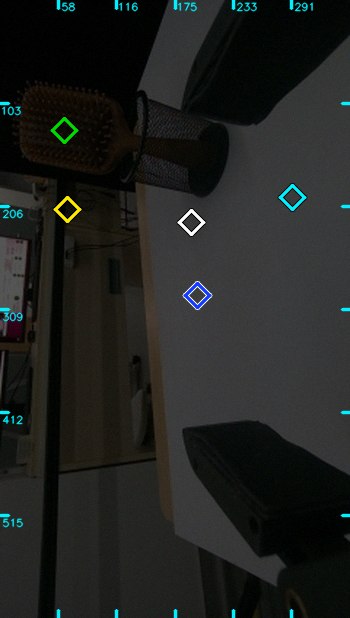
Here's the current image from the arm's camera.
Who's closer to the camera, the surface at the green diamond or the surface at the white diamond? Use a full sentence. Of the surface at the green diamond and the surface at the white diamond, nearest the camera position is the surface at the green diamond.
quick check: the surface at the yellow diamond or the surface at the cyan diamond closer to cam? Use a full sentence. Between the surface at the cyan diamond and the surface at the yellow diamond, the nearer to the camera turns out to be the surface at the cyan diamond.
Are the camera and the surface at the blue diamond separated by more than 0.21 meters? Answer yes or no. Yes.
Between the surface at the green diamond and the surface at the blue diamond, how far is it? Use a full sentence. The straight-line distance between the surface at the blue diamond and the surface at the green diamond is 0.232 meters.
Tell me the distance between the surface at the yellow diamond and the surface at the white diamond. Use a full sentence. The estimated distance from the surface at the white diamond to the surface at the yellow diamond is 1.440 meters.
